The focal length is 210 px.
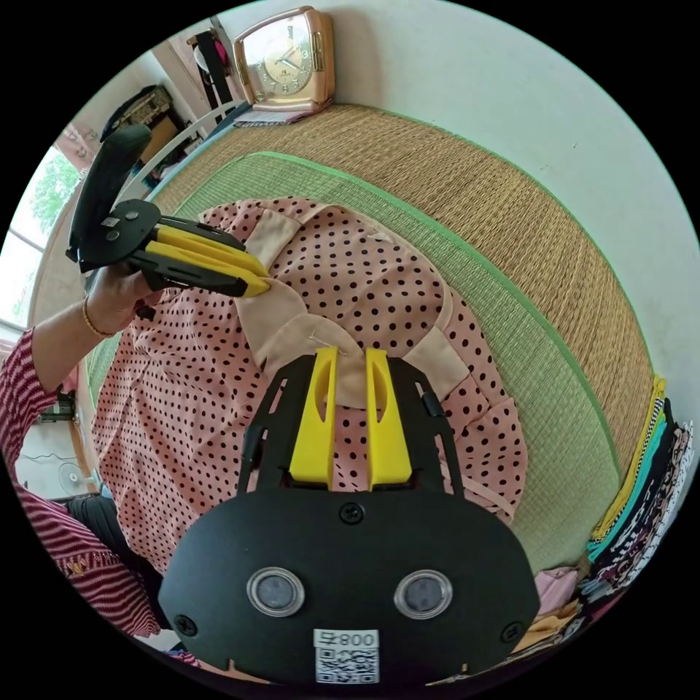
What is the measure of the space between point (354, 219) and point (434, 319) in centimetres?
16.6

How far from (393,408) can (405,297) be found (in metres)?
0.16

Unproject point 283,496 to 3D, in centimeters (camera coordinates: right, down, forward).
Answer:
(-2.0, 3.8, 4.7)

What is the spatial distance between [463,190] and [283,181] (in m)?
0.30

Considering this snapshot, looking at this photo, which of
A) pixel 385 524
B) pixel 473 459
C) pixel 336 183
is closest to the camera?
pixel 385 524

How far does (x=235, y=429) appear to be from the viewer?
0.740 ft

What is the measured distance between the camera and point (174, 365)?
0.23 meters

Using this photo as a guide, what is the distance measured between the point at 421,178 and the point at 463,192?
0.07 m

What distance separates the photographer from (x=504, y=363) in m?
0.20

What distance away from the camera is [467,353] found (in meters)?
0.19

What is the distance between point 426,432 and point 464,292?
20.3cm

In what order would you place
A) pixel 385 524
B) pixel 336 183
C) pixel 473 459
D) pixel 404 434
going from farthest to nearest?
pixel 336 183
pixel 473 459
pixel 404 434
pixel 385 524

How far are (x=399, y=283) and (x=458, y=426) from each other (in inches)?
6.48

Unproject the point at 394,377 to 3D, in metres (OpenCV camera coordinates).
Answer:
(0.019, 0.010, 0.099)

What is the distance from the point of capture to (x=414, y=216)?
0.23 meters

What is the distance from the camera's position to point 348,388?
205mm

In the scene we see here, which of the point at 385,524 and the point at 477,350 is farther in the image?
the point at 477,350

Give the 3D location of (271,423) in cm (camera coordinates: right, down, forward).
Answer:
(-3.3, 2.6, 7.5)

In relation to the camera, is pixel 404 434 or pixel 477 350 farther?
pixel 477 350

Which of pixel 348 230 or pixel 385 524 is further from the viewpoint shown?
pixel 348 230

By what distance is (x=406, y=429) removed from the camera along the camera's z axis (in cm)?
7.5

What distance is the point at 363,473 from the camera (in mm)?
200

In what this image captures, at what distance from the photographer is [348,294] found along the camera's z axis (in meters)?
0.22
